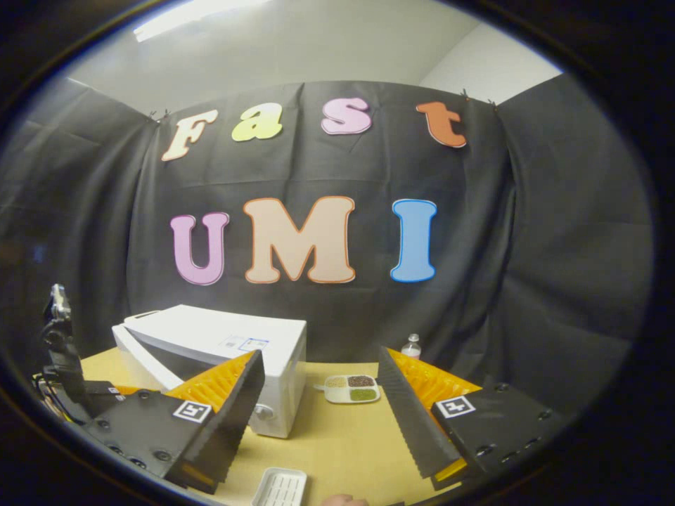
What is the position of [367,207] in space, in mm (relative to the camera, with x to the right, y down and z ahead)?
(102, -173, 742)

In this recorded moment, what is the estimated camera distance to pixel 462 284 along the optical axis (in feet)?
2.454

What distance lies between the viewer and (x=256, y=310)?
76.0 cm

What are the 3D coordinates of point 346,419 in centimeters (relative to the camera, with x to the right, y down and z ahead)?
(3.6, 49.4, 43.9)

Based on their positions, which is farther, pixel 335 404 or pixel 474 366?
pixel 474 366

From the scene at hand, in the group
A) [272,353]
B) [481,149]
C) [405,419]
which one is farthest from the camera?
[481,149]

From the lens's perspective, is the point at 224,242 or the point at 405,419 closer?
the point at 405,419

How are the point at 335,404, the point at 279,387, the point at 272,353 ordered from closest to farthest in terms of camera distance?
1. the point at 279,387
2. the point at 272,353
3. the point at 335,404

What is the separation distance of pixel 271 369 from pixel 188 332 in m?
0.253

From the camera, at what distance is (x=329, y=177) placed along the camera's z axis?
742mm

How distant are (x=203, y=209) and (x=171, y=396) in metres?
0.876

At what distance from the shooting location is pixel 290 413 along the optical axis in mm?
373

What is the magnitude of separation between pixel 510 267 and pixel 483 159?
49.5 centimetres

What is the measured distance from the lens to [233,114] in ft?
2.489

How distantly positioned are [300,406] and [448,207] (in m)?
0.869

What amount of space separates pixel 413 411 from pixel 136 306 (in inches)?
50.33

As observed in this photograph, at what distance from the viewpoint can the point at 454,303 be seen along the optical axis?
29.98 inches

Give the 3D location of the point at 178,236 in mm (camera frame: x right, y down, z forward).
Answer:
(-656, -83, 764)

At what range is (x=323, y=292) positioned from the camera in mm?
756

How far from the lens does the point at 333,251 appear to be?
749mm

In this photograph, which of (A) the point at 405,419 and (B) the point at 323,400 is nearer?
(A) the point at 405,419

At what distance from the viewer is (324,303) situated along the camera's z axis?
0.757 m

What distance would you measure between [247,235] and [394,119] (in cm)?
76.5
